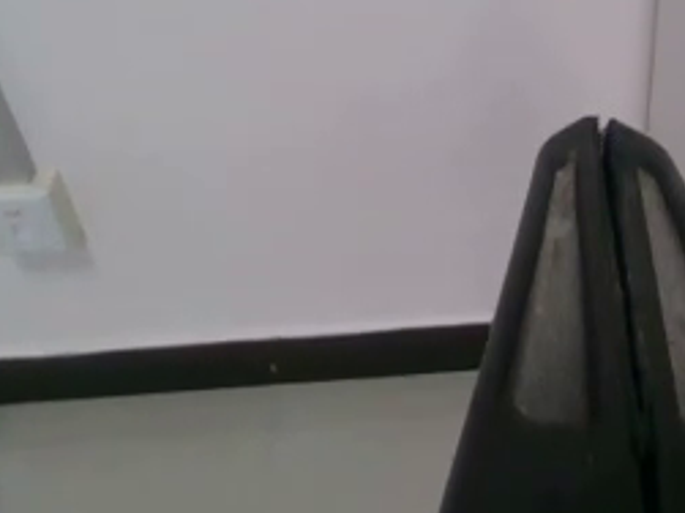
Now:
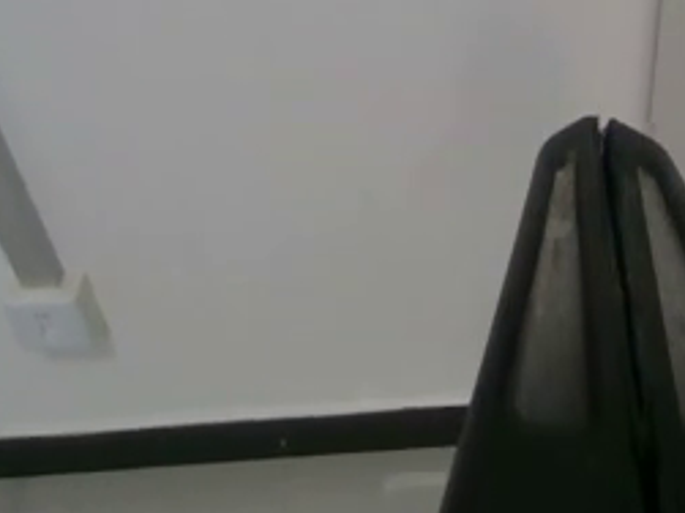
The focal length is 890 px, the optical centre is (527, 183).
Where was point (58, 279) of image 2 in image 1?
[30, 176]
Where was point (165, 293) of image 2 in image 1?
[143, 193]
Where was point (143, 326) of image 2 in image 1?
[121, 231]
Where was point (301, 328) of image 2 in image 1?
[289, 235]
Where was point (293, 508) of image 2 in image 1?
[283, 435]
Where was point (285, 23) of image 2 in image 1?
out of view
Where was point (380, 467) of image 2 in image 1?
[376, 394]
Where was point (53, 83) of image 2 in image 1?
out of view
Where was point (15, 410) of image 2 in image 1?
out of view
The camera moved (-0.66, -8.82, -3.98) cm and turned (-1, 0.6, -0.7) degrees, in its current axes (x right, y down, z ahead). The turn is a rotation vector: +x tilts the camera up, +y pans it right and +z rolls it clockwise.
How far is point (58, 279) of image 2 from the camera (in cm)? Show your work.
In image 1: (30, 176)
Lens distortion: small
Corrected for the turn = (30, 176) rotated by (1, -0.6, 0.7) degrees = (18, 154)
Disparity in y = 154 - 279 = -125 px
Pixels from centre = 154 - 183 = -29 px
Depth = (focal length × move down - pixels from centre × move ahead) / disparity = (890 × (-8.82) - (-29) × (-3.98)) / (-125) = (-7849.8 - 115.42) / (-125) = -7965.22 / (-125) = 63.7 cm
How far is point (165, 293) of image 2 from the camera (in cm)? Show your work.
In image 1: (143, 193)
Lens distortion: small
Corrected for the turn = (143, 193) rotated by (1, -0.6, 0.7) degrees = (132, 173)
Disparity in y = 173 - 293 = -120 px
Pixels from centre = 173 - 183 = -10 px
Depth = (focal length × move down - pixels from centre × move ahead) / disparity = (890 × (-8.82) - (-10) × (-3.98)) / (-120) = (-7849.8 - 39.8) / (-120) = -7889.6 / (-120) = 65.7 cm
